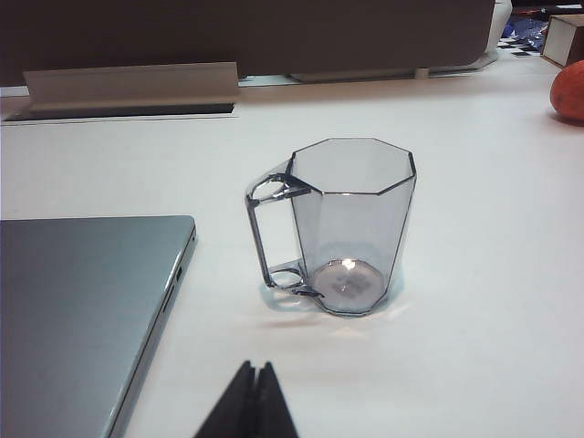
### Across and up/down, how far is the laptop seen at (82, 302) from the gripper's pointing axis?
left 0.143 meters, down 0.119 meters

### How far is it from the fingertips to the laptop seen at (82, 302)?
roughly 0.239 meters

